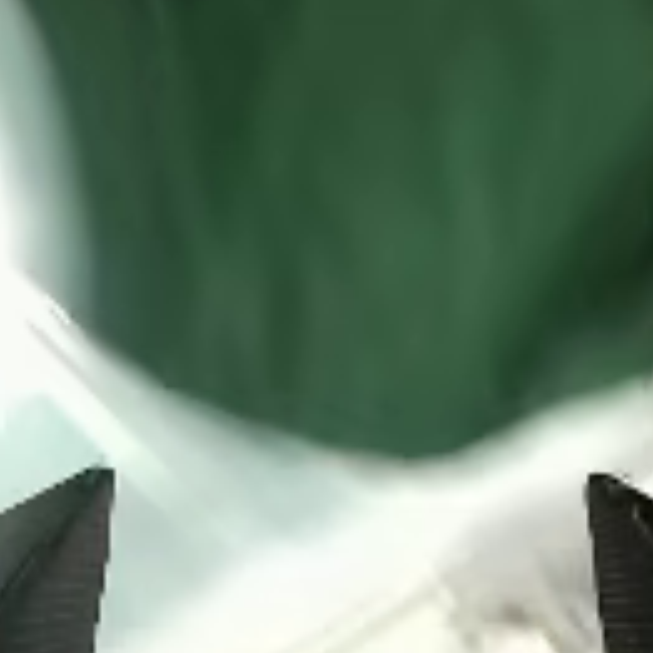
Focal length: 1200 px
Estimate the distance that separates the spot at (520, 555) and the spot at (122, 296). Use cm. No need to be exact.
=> 25cm.
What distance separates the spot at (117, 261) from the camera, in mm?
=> 262mm.
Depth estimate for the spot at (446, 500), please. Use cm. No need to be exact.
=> 40cm.
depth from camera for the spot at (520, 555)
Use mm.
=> 463mm.
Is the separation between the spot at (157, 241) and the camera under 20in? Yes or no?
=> Yes.
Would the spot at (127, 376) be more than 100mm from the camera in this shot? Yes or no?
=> Yes.
